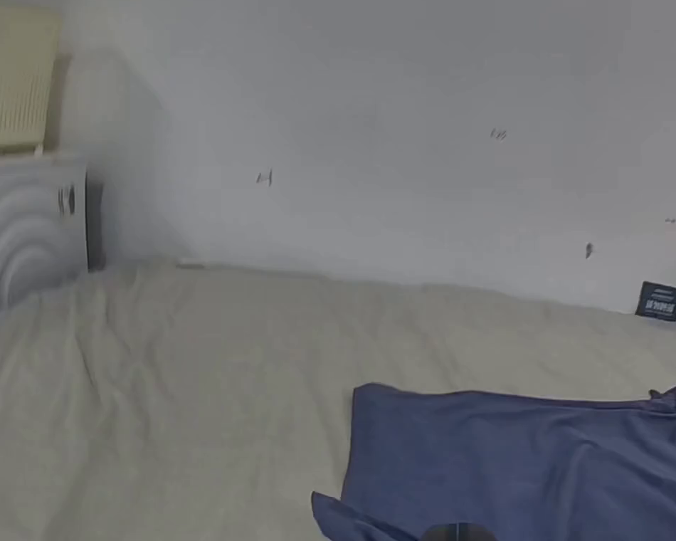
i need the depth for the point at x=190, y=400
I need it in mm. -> 469 mm
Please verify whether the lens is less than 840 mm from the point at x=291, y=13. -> no
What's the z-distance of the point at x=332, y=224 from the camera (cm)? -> 118.3 cm
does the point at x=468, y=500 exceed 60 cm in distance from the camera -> no
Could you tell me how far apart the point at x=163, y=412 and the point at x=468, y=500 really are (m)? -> 0.353 m
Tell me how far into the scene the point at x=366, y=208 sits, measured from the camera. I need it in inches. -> 45.6 in
